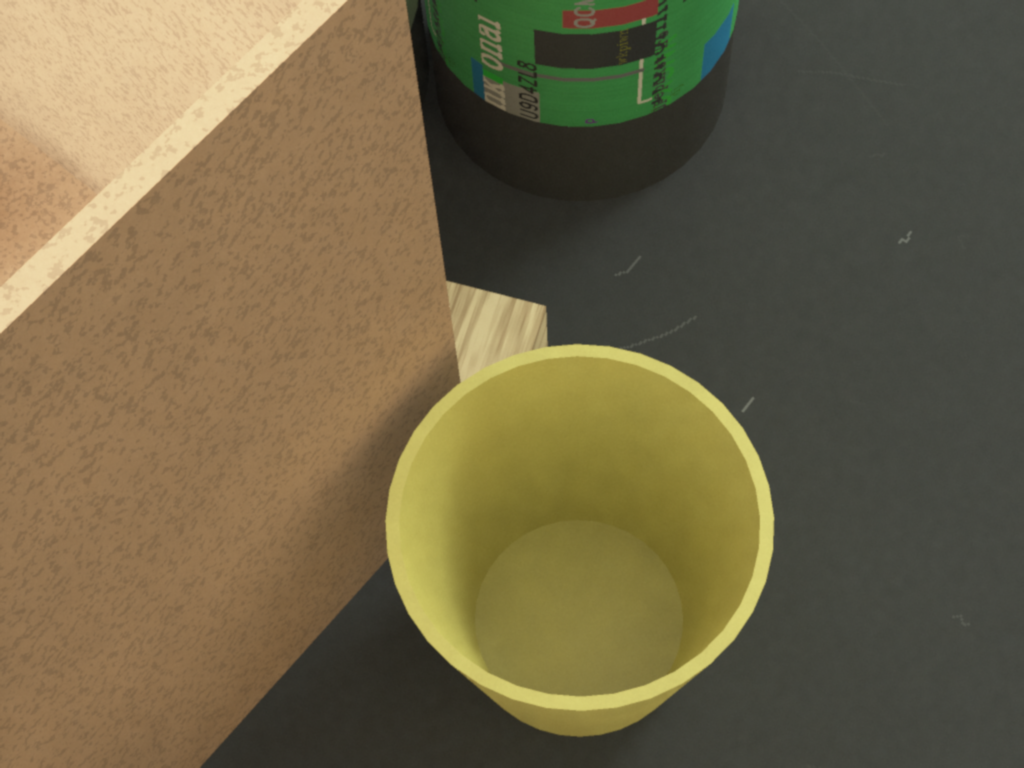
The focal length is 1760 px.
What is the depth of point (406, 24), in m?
0.298
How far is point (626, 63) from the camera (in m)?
0.454
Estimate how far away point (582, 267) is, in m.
0.505
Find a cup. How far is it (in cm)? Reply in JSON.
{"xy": [579, 533], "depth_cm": 46.8}
